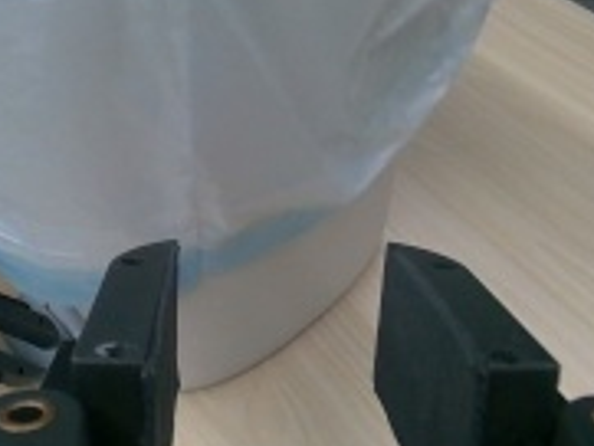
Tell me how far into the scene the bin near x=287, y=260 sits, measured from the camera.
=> 0.295 m
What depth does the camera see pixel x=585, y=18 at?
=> 0.521 m
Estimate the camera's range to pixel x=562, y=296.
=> 0.377 m
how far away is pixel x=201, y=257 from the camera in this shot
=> 0.240 m
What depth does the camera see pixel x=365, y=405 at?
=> 0.339 m
